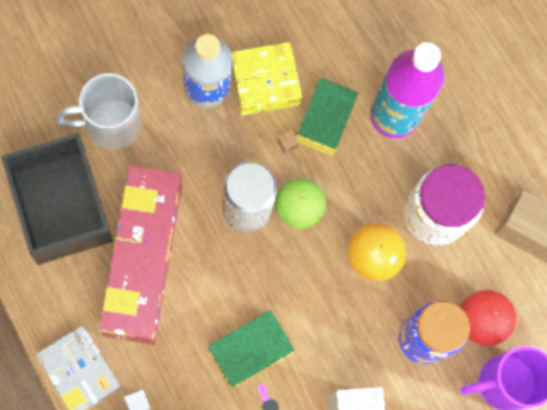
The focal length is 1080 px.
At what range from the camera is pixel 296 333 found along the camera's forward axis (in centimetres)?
141.8

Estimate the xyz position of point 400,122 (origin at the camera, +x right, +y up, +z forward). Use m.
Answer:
(0.166, 0.108, 1.426)

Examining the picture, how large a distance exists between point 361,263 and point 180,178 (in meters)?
0.258

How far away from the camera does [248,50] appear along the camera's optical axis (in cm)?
147.5

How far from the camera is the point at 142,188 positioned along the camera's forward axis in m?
1.385

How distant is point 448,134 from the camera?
150.0 cm

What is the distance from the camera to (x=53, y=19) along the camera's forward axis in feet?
4.929

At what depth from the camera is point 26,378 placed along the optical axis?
2284 mm

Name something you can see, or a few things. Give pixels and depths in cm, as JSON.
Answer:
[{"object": "sponge", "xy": [250, 349], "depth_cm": 137.8}, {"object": "mug", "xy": [106, 110], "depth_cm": 147.1}, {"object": "bottle", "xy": [407, 91], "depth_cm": 133.8}]

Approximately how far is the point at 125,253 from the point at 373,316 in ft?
1.111

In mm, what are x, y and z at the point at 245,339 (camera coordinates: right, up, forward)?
(-36, -173, 1381)

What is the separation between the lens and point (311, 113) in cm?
145.7

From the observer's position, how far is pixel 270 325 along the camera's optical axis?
138.7 centimetres

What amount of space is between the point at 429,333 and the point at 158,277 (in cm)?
34.4
